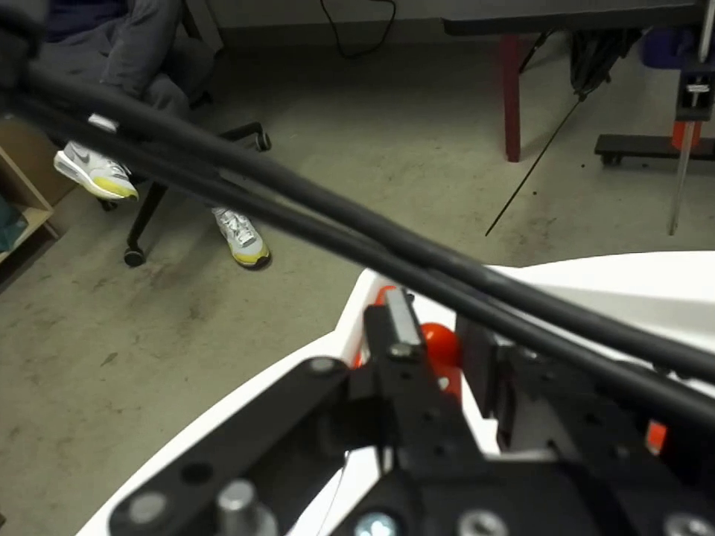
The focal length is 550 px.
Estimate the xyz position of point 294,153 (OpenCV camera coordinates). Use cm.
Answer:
(-24.7, -44.7, 212.0)

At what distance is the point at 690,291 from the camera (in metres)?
0.370

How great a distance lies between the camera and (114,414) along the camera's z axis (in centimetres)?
141.4

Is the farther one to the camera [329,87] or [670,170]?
[329,87]

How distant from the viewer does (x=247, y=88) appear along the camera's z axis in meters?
2.663

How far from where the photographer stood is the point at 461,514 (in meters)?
0.075

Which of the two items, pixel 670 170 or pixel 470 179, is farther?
pixel 470 179

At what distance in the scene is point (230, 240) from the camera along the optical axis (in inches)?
65.32

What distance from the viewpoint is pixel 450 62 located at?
7.438 feet

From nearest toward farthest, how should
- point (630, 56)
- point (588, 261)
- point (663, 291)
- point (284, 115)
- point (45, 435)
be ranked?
point (663, 291), point (588, 261), point (45, 435), point (630, 56), point (284, 115)

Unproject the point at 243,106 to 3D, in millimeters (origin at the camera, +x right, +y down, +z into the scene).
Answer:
(-539, -762, 2542)

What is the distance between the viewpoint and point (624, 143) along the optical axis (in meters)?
1.548

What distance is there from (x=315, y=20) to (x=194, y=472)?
9.149 ft

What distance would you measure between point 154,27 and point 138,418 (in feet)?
3.208

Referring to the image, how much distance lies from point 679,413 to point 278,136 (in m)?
2.255

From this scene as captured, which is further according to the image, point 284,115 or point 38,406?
point 284,115

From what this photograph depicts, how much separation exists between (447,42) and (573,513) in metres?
2.548

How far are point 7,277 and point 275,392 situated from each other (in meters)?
2.312

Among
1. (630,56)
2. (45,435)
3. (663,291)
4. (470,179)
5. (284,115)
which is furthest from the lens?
(284,115)

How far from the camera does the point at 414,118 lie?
205.1 centimetres

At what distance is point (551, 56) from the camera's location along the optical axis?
2.096 m

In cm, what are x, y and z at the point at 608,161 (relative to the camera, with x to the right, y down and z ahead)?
(71.3, -30.3, 159.1)

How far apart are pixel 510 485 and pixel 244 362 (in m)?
1.384
